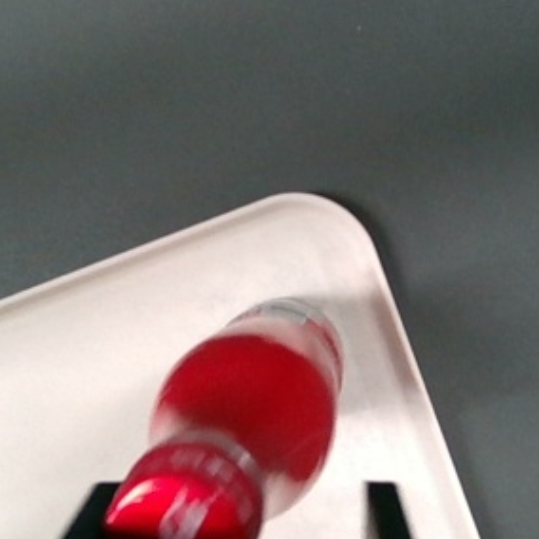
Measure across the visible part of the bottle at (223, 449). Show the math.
Actual size ≈ 4.0 cm
Opposite edges: (152, 418), (307, 485)
Size in the image = √((307 − 152)² + (485 − 418)²) = 169 px
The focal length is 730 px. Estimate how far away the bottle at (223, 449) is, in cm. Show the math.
Depth = focal length × actual size ÷ size in the image = 730 × 4.0 ÷ 169 = 17.3 cm
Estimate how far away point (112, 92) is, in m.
0.311
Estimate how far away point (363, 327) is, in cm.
30.4
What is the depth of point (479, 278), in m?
0.301
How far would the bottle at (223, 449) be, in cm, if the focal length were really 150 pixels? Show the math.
Depth = focal length × actual size ÷ size in the image = 150 × 4.0 ÷ 169 = 3.6 cm
